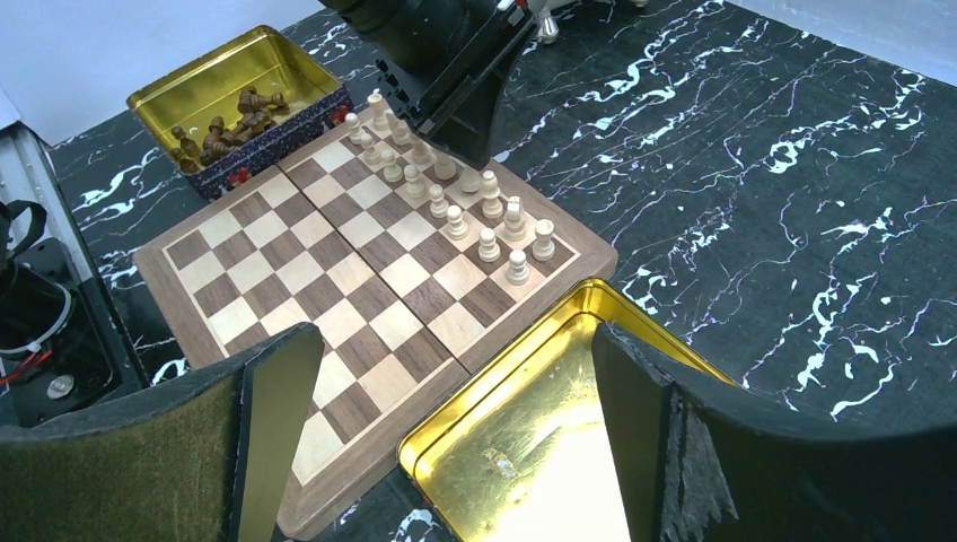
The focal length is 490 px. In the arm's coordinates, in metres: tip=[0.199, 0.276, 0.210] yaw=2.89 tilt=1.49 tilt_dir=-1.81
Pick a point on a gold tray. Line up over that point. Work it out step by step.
Gold tray: at (507, 454)
Spot straight below the gripper: (504, 479)
Offset right in the image: about 0.002 m
Offset up in the image: about 0.015 m
Image right, in the arm's axes = (cos(yaw), sin(yaw)) = (cos(2.89), sin(2.89)) = (-0.969, 0.249)
Image up, in the arm's axes = (-sin(yaw), cos(yaw)) = (-0.249, -0.969)
Move = offset right * image right + offset up * image up = 0.002 * (-0.969, 0.249) + 0.015 * (-0.249, -0.969) = (-0.006, -0.014) m
Goal = tip + move = (0.199, 0.276) + (-0.006, -0.014) = (0.193, 0.262) m
Length of the move = sqrt((-0.006)^2 + (-0.014)^2) = 0.015 m
Lined up to begin with (within 0.02 m)? 0.015 < 0.02, so yes
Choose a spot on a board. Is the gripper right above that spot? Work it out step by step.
Board: at (314, 247)
Spot straight below the gripper: (504, 479)
Offset right in the image: about -0.143 m
Offset up in the image: about 0.176 m
Image right, in the arm's axes = (cos(yaw), sin(yaw)) = (cos(2.89), sin(2.89)) = (-0.969, 0.249)
Image up, in the arm's axes = (-sin(yaw), cos(yaw)) = (-0.249, -0.969)
Move = offset right * image right + offset up * image up = -0.143 * (-0.969, 0.249) + 0.176 * (-0.249, -0.969) = (0.095, -0.206) m
Goal = tip + move = (0.199, 0.276) + (0.095, -0.206) = (0.294, 0.070) m
Length of the move = sqrt(0.095^2 + (-0.206)^2) = 0.227 m
Lined up (within 0.02 m)? 0.227 >= 0.02, so no
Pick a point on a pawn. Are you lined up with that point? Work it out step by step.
Pawn: at (437, 194)
Spot straight below the gripper: (504, 479)
Offset right in the image: about -0.039 m
Offset up in the image: about 0.200 m
Image right, in the arm's axes = (cos(yaw), sin(yaw)) = (cos(2.89), sin(2.89)) = (-0.969, 0.249)
Image up, in the arm's axes = (-sin(yaw), cos(yaw)) = (-0.249, -0.969)
Move = offset right * image right + offset up * image up = -0.039 * (-0.969, 0.249) + 0.200 * (-0.249, -0.969) = (-0.012, -0.204) m
Goal = tip + move = (0.199, 0.276) + (-0.012, -0.204) = (0.187, 0.072) m
Length of the move = sqrt((-0.012)^2 + (-0.204)^2) = 0.204 m
Lined up (within 0.02 m)? 0.204 >= 0.02, so no
